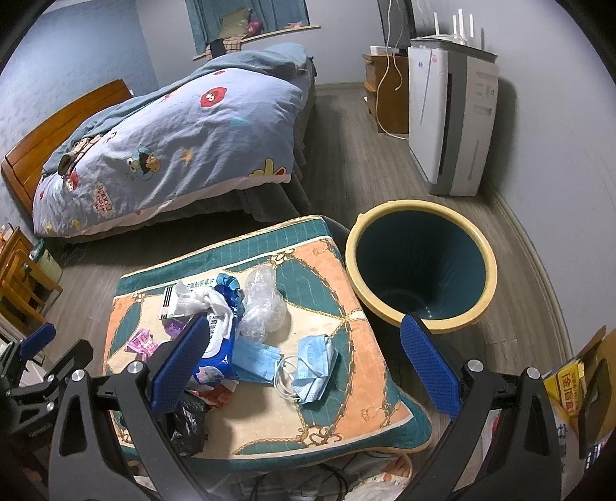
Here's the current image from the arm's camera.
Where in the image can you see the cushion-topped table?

column 347, row 293

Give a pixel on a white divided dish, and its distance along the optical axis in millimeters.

I don't see any white divided dish in this image.

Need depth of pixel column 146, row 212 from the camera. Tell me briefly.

Roughly 651 millimeters.

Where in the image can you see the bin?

column 420, row 266

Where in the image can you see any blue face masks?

column 304, row 362

